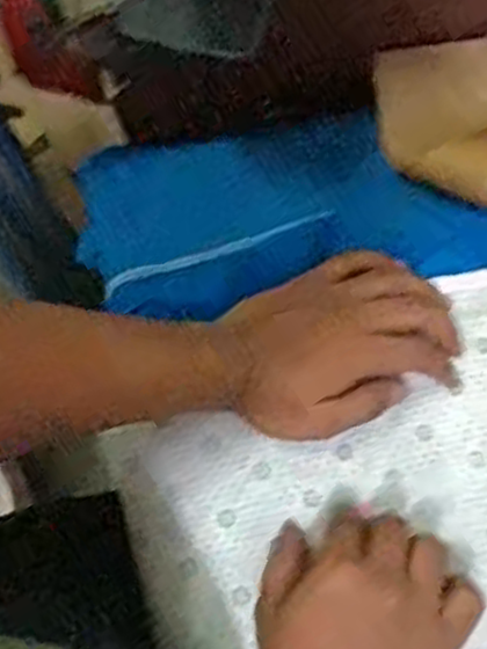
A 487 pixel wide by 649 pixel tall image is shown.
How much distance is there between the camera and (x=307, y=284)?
1.762 ft

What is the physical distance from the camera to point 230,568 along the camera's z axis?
1.706 feet

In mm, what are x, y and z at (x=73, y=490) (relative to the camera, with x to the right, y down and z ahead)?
(-103, 100, 524)

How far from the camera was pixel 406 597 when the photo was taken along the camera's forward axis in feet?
1.45

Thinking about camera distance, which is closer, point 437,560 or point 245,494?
point 437,560

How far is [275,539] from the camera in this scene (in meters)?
0.52

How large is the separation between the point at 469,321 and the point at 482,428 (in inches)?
2.66

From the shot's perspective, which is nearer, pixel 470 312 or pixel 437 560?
pixel 437 560

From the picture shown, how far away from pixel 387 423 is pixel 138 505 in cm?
16.3

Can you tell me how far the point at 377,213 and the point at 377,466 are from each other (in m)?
0.16

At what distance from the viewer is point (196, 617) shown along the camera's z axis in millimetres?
513

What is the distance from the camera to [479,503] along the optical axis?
0.53 meters

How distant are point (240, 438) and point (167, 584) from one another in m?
0.10

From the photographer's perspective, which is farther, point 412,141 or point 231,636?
point 412,141

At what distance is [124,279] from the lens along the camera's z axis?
573 millimetres

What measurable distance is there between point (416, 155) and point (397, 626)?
0.30 metres

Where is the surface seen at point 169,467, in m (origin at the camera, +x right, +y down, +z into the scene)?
(-0.045, 0.088, 0.531)

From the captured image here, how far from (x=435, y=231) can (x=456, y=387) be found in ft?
0.34

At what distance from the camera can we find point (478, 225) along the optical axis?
21.82 inches

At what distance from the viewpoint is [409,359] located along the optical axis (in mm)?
515

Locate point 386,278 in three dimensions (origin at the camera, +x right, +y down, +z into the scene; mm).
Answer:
(89, -29, 526)
